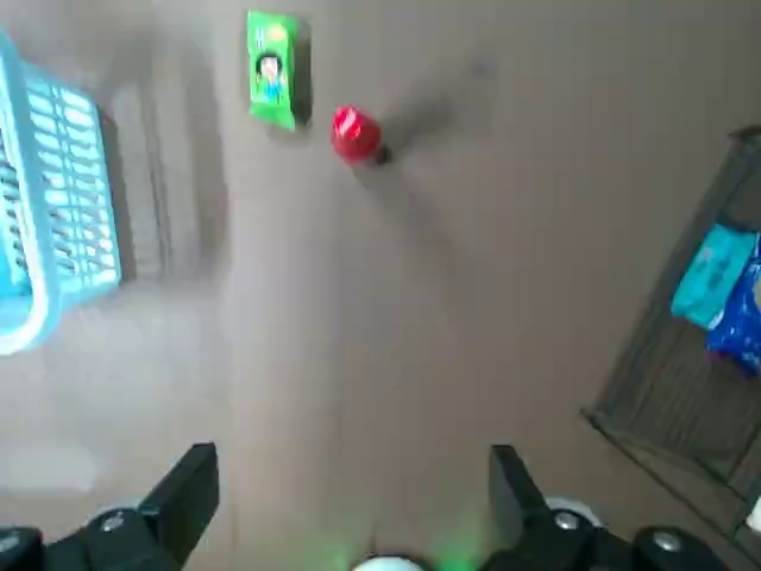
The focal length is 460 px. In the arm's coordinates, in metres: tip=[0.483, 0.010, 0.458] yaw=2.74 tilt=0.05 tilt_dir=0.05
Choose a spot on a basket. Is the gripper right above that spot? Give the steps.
Basket: pixel (49, 261)
Where the gripper would land: (391, 282)
Offset right in the image: about -0.325 m
Offset up in the image: about 0.042 m
Image right, in the arm's axes = (cos(yaw), sin(yaw)) = (cos(2.74), sin(2.74)) = (-0.920, 0.391)
Image up, in the arm's axes = (-sin(yaw), cos(yaw)) = (-0.391, -0.920)
Move = offset right * image right + offset up * image up = -0.325 * (-0.920, 0.391) + 0.042 * (-0.391, -0.920) = (0.283, -0.166) m
New position = tip + move = (0.483, 0.010) + (0.283, -0.166) = (0.766, -0.156) m
Distance to move = sqrt(0.283^2 + (-0.166)^2) = 0.328 m
Lined up (within 0.02 m)? 0.328 >= 0.02, so no
